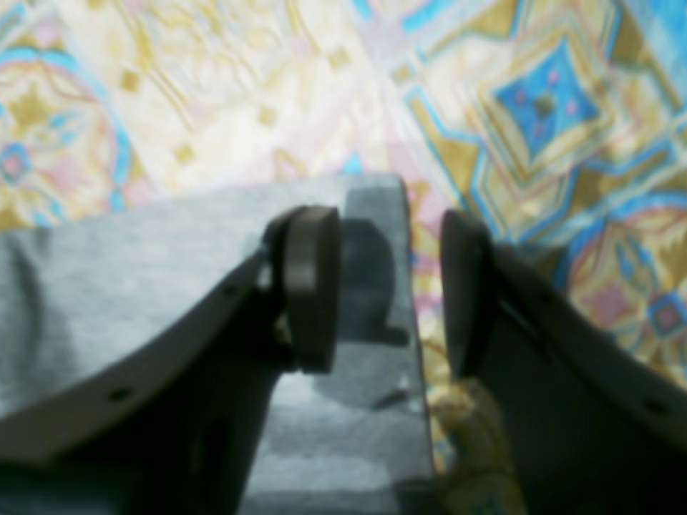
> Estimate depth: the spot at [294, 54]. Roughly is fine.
I'd estimate 150 mm.
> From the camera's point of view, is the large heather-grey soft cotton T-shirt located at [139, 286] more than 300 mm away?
nope
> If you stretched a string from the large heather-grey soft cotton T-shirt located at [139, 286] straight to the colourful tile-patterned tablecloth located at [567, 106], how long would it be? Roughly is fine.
My estimate is 178 mm.
